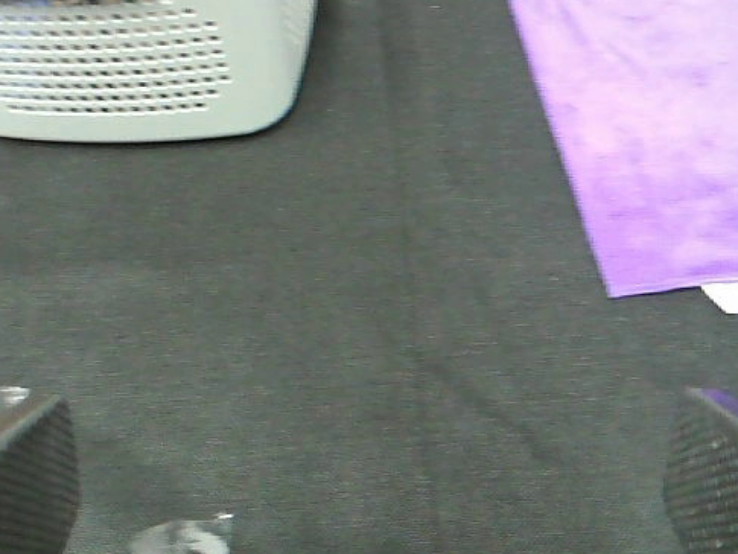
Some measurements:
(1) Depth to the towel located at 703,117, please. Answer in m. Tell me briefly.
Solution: The camera sees the towel located at 703,117 at a depth of 0.505 meters.
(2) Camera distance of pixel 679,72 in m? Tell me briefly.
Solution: The distance from the camera to pixel 679,72 is 0.532 meters.
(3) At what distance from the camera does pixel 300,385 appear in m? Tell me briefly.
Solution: The depth of pixel 300,385 is 0.388 meters.
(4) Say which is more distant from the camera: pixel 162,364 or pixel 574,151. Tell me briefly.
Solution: From the camera's viewpoint, the farther of pixel 162,364 and pixel 574,151 is pixel 574,151.
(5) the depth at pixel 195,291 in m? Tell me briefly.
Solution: The estimated depth of pixel 195,291 from the camera is 0.424 meters.
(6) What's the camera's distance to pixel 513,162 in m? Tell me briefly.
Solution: In this image, the depth of pixel 513,162 is roughly 0.484 meters.
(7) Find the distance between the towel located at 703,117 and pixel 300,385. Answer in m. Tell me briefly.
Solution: The distance from the towel located at 703,117 to pixel 300,385 is 0.329 meters.
